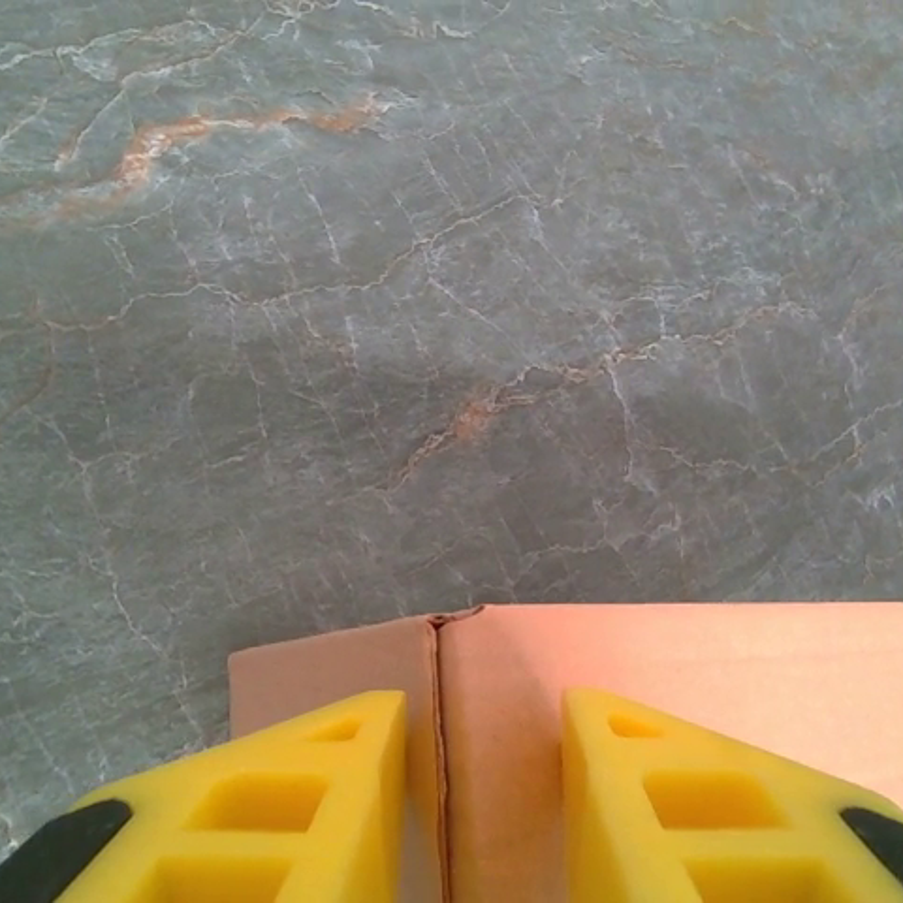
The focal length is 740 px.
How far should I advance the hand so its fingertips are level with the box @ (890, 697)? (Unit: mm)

The box @ (890, 697) is 31 mm ahead.

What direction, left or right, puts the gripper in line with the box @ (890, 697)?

Hmm, right.

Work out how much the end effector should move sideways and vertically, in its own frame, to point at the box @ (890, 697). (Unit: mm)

Shift 74 mm to the right and 24 mm down.

